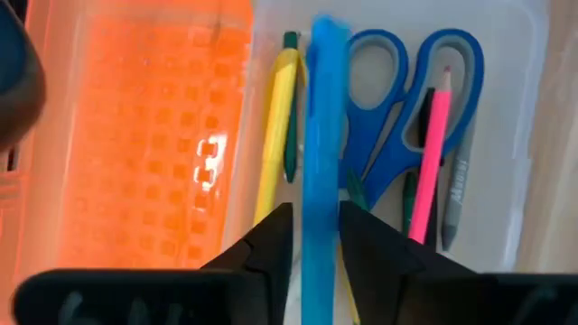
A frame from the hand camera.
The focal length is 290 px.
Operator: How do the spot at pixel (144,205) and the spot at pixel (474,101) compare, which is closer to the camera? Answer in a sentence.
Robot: It's the spot at pixel (474,101).
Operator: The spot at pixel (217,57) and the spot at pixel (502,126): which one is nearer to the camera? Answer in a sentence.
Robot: The spot at pixel (502,126) is nearer.
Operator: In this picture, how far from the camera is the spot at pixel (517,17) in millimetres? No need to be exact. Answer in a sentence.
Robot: The depth is 158 millimeters.
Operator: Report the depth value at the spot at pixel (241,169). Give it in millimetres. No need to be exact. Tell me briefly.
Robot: Somewhere near 158 millimeters.
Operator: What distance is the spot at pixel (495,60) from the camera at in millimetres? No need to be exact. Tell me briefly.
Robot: Close to 161 millimeters.
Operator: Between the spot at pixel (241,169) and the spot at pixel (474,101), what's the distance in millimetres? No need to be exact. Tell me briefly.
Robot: approx 122 millimeters
